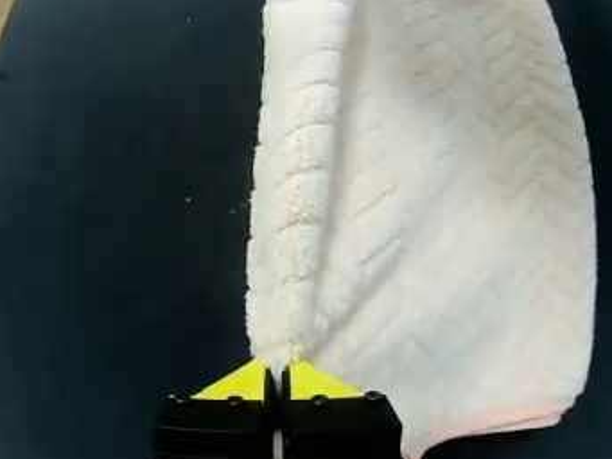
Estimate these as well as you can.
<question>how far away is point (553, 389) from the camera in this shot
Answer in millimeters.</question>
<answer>Somewhere near 147 mm.</answer>
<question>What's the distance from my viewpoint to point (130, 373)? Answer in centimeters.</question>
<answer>That's 19.4 cm.</answer>
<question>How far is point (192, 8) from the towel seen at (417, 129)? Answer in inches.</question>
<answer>Looks like 6.8 in.</answer>
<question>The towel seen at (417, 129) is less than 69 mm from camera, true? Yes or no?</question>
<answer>no</answer>
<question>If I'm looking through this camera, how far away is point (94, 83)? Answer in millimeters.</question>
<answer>Roughly 213 mm.</answer>
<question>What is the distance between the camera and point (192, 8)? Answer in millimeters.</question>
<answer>Roughly 218 mm from the viewpoint.</answer>
